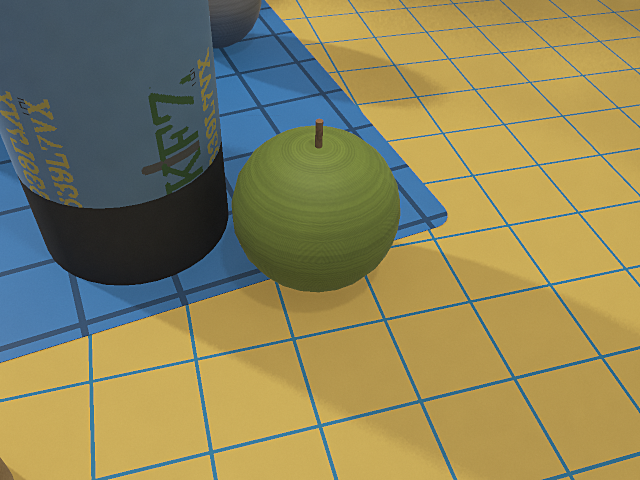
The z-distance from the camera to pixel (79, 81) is 6.8 inches.
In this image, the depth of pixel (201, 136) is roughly 8.3 inches.
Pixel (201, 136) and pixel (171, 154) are 0.6 inches apart.
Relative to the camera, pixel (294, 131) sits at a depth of 8.5 inches.
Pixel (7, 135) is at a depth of 7.7 inches.
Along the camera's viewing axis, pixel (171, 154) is 8.0 inches out.
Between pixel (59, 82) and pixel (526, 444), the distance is 7.0 inches.
